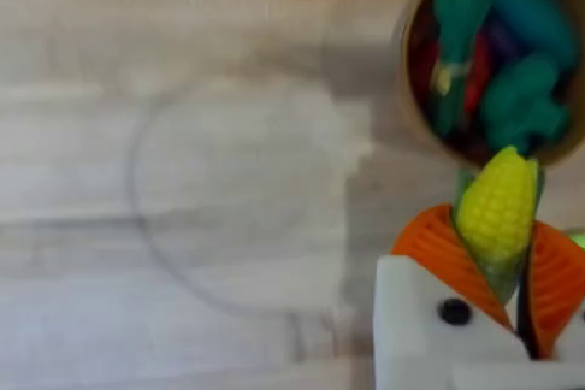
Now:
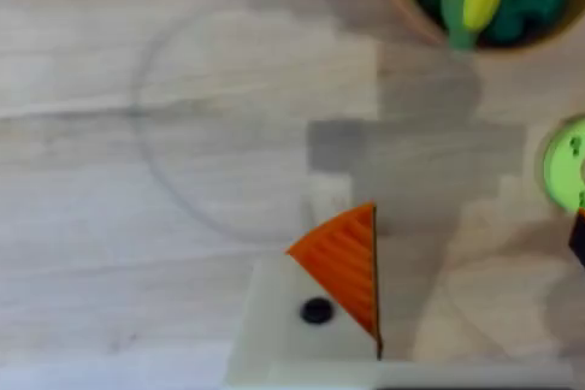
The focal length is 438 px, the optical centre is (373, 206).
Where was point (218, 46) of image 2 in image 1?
[215, 161]
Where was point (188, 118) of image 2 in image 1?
[180, 228]
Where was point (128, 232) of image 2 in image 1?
[107, 340]
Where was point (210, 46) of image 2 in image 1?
[207, 160]
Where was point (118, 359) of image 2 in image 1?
out of view
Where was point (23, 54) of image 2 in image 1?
[23, 164]
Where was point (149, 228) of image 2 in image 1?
[130, 336]
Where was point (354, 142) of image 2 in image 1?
[344, 253]
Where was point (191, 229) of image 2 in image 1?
[174, 338]
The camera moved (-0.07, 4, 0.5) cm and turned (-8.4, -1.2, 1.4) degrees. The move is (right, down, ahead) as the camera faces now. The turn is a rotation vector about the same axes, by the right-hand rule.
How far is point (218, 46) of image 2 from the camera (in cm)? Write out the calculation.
Same point in image 1: (215, 161)
Lens distortion: small
Corrected for the turn = (215, 161) rotated by (8.4, 1.2, -1.4) degrees = (220, 99)
Parallax in y = 99 − 46 = 53 px
Pixels from centre = 99 − 206 = -107 px
Depth = (focal length × move down − pixels from centre × move ahead) / parallax = (438 × 4 − (-107) × 0.5) / 53 = (1752 − (-53.5)) / 53 = 1805.5 / 53 = 34.1 cm
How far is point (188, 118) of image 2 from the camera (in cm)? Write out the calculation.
Same point in image 1: (180, 228)
Lens distortion: small
Corrected for the turn = (180, 228) rotated by (8.4, 1.2, -1.4) degrees = (190, 168)
Parallax in y = 168 − 118 = 50 px
Pixels from centre = 168 − 206 = -38 px
Depth = (focal length × move down − pixels from centre × move ahead) / parallax = (438 × 4 − (-38) × 0.5) / 50 = (1752 − (-19)) / 50 = 1771 / 50 = 35.4 cm
